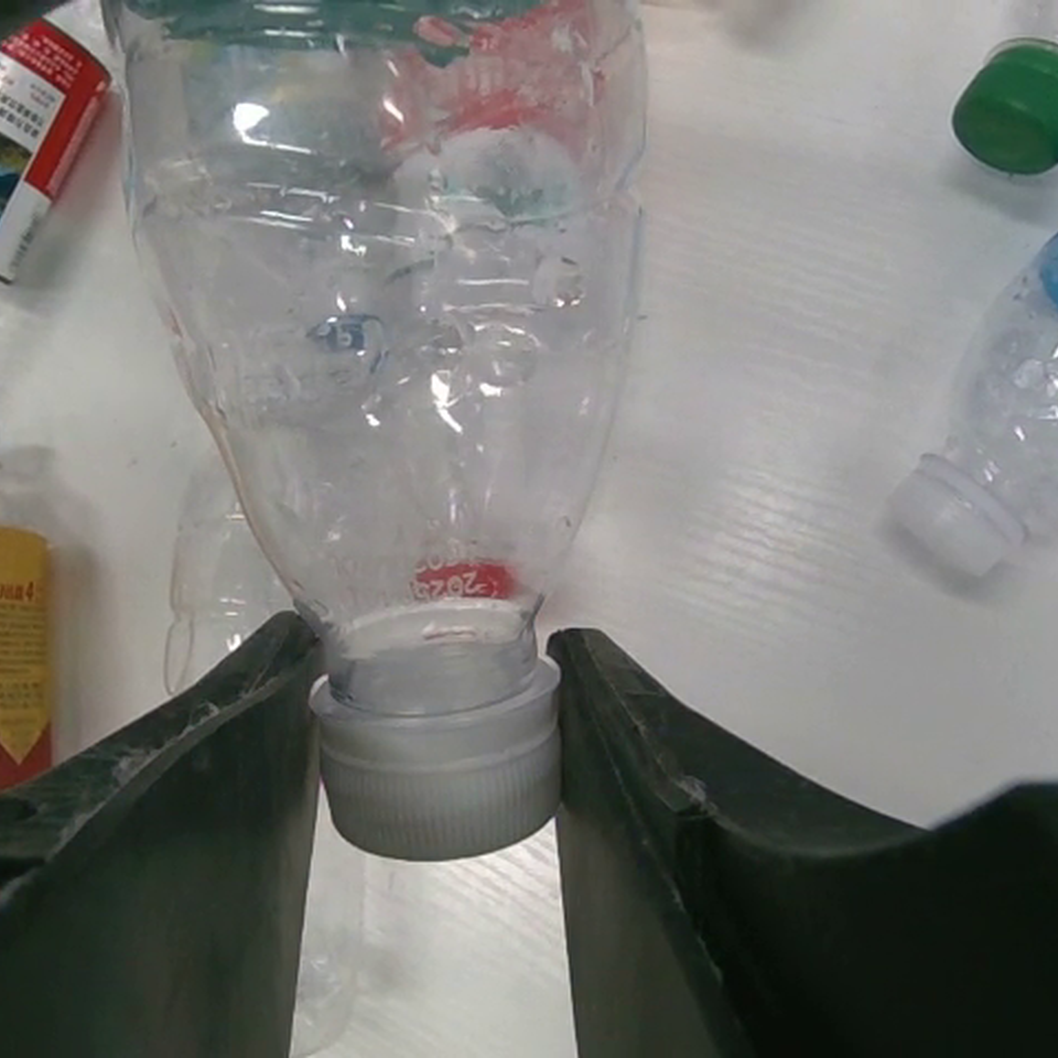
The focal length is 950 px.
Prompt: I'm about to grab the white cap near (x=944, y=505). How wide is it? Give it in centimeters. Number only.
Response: 3.0

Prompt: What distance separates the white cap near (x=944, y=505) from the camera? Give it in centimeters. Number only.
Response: 24.2

